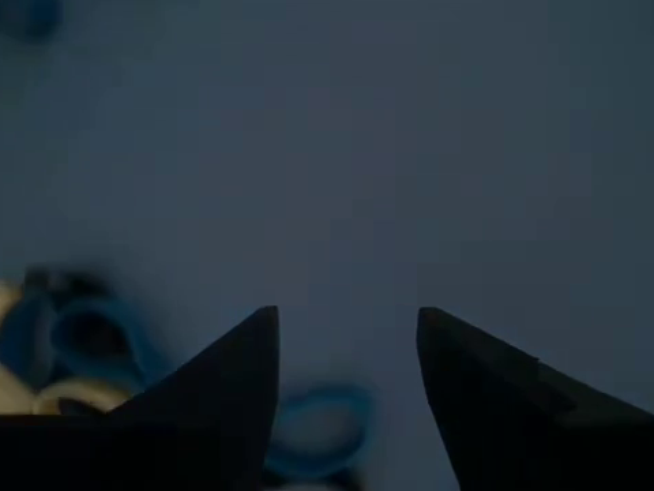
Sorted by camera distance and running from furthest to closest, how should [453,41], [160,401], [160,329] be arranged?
[160,329]
[453,41]
[160,401]

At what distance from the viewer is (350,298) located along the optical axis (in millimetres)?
198

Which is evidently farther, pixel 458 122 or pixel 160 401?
pixel 458 122

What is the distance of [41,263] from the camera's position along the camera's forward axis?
8.57 inches

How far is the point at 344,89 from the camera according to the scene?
0.636 ft

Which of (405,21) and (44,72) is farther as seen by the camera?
(44,72)

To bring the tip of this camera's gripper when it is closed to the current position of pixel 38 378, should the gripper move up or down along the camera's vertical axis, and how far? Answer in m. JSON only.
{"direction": "down", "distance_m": 0.046}

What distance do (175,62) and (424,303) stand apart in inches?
6.23

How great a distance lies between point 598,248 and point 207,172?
0.171 m

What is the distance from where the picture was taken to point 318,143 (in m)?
0.196

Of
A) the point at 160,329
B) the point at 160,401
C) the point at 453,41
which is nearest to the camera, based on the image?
the point at 160,401

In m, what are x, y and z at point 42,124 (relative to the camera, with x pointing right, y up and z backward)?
(-0.141, 0.060, -0.214)

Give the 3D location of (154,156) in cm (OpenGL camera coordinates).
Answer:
(-8.2, 4.2, -20.7)

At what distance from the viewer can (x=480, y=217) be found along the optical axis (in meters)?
0.189

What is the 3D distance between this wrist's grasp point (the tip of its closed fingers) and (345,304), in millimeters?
89

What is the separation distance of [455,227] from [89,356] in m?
0.175

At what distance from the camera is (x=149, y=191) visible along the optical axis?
0.683 feet

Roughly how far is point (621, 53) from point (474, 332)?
0.512 ft

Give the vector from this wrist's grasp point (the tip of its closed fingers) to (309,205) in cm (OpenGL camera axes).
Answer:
(-1.5, 3.7, -8.9)

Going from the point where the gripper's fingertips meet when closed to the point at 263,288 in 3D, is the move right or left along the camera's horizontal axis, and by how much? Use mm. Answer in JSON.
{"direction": "left", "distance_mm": 36}

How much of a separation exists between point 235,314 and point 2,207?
134 millimetres

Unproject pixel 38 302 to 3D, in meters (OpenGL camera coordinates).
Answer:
(-0.143, -0.028, -0.213)

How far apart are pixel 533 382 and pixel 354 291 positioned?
13.0 centimetres

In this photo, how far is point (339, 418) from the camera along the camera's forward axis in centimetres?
19.6

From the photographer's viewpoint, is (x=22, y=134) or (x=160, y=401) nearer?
(x=160, y=401)

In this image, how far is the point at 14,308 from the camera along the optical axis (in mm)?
205

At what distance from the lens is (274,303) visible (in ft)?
0.663
